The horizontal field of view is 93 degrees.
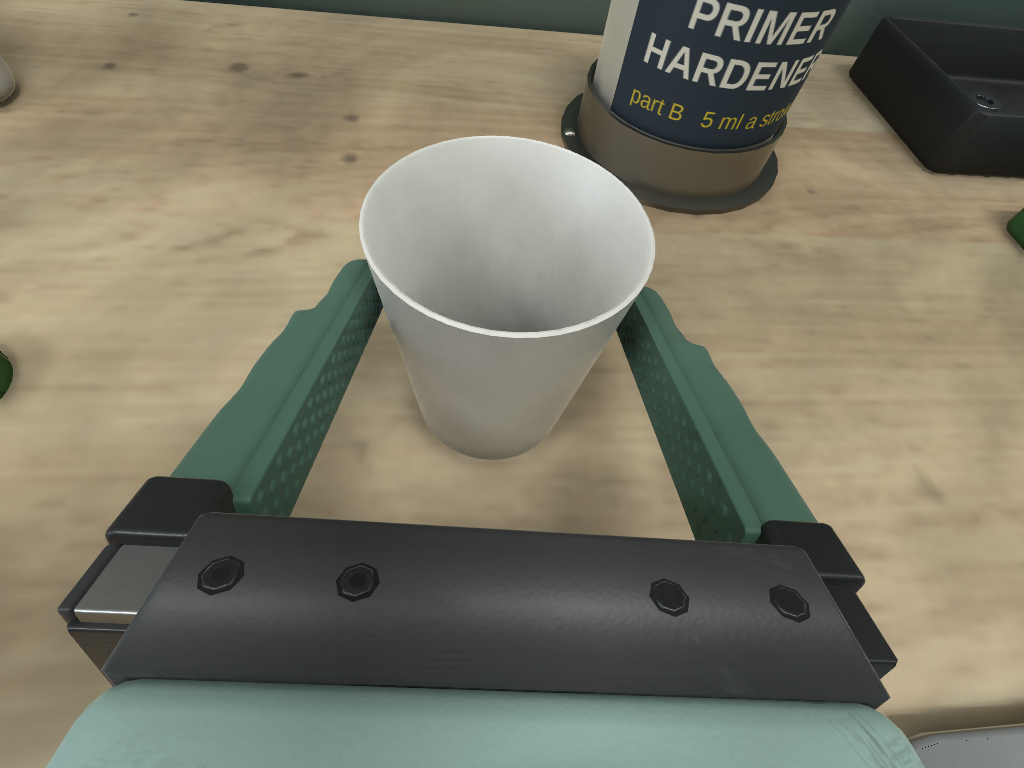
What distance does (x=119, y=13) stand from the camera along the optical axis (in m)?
0.324

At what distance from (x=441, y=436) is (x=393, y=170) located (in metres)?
0.088

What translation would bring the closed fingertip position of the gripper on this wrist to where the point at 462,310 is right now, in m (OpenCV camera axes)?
(-0.016, 0.001, 0.024)

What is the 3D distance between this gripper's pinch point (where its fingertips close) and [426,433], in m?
0.059

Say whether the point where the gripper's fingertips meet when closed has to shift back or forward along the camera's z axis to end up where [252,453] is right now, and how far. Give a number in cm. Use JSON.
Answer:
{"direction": "back", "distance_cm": 8.2}

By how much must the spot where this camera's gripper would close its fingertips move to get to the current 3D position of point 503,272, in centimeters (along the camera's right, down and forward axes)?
(0.0, -1.1, 1.3)

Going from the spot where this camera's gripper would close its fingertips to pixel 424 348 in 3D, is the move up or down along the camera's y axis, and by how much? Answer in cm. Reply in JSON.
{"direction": "down", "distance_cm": 2.1}

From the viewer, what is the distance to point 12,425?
16.9cm

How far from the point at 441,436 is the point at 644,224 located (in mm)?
98

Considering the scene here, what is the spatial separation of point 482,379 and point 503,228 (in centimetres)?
6.7

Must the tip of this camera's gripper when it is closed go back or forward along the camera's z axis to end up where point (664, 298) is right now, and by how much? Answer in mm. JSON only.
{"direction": "forward", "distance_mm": 66}

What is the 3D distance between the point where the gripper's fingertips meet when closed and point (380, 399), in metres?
0.064

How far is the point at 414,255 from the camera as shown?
0.154 meters

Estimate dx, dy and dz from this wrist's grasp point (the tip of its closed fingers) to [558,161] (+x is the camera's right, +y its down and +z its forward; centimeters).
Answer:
(1.7, -3.6, -2.2)

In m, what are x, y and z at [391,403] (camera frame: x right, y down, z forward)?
(-0.046, 0.008, 0.188)

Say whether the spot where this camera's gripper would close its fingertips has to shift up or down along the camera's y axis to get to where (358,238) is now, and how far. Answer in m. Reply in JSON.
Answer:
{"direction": "up", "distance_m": 0.040}

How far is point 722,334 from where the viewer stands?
223mm

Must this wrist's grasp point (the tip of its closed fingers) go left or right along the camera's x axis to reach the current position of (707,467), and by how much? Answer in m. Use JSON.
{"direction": "right", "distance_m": 0.042}

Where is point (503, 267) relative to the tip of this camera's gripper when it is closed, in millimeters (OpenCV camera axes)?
(0, -13, 12)

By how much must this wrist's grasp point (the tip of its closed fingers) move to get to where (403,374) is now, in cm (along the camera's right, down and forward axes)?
(-4.1, 2.6, 3.0)
